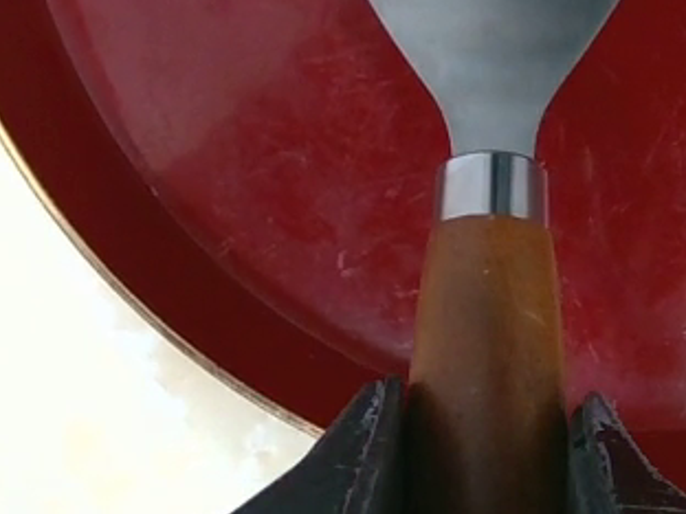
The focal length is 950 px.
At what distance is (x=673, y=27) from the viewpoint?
19.3 centimetres

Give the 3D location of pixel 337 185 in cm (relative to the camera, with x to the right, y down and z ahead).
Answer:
(-0.1, -1.6, 22.2)

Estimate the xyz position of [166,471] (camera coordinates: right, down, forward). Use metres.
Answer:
(-0.045, 0.056, 0.253)

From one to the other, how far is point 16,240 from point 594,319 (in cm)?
14.7

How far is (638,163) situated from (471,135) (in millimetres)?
75

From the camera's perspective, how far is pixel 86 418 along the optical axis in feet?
0.84

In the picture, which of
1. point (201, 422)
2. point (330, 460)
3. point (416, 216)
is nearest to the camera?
point (330, 460)

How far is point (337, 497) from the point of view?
9.8 cm

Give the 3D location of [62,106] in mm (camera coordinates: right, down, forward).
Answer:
(-63, -34, 231)

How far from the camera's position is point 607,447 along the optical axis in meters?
0.11

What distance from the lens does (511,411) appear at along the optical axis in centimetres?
12.8

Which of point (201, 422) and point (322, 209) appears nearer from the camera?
point (322, 209)

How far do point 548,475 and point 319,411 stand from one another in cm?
8.8

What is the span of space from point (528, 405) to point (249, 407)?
0.12 meters

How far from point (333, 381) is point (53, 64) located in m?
0.10

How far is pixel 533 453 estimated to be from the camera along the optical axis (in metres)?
0.13

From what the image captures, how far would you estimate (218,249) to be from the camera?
234 mm

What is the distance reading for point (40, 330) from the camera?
10.15 inches

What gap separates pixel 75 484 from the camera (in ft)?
0.86

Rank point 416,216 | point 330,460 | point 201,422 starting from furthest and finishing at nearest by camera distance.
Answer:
point 201,422, point 416,216, point 330,460

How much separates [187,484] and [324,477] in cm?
15.5

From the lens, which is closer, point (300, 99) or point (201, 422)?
point (300, 99)

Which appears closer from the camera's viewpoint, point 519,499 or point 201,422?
point 519,499
